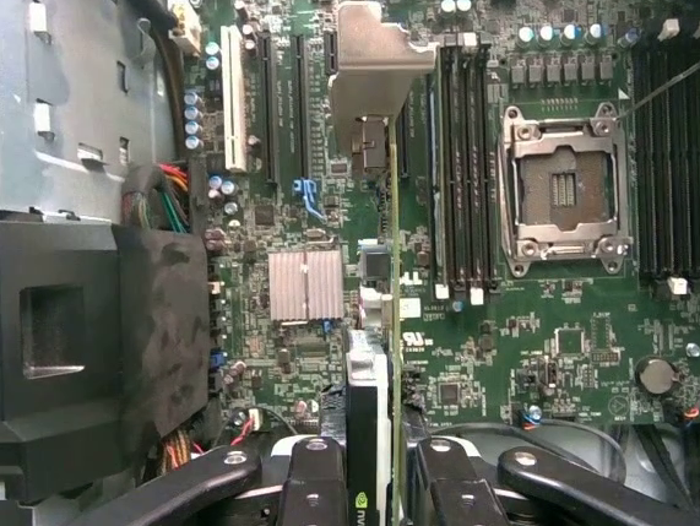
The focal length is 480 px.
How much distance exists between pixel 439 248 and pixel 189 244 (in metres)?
0.142

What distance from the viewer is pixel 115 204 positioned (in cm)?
23.2

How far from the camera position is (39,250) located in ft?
0.541

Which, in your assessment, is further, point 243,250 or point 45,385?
point 243,250

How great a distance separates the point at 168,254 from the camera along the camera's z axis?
0.231m

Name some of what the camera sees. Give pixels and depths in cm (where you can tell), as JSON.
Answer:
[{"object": "gpu", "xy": [389, 327]}, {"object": "empty processor socket", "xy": [565, 186], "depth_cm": 28.9}, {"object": "black shroud", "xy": [66, 327], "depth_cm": 17.4}, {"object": "green motherboard", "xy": [532, 340], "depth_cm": 29.4}]

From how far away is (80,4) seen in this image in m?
0.210

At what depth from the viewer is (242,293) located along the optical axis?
11.90 inches

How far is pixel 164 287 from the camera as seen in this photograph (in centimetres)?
22.5

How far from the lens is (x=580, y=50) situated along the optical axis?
0.950ft

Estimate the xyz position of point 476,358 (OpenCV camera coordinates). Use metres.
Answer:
(0.077, 0.059, 0.296)

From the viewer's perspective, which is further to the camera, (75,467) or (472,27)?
(472,27)

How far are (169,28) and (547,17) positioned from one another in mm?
222

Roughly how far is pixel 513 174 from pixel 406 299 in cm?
9.9

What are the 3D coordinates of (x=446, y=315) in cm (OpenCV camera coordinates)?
(5.9, 3.2, 29.6)

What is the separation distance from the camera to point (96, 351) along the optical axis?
0.181 metres

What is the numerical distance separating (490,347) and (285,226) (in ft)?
0.480

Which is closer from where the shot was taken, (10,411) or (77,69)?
(10,411)
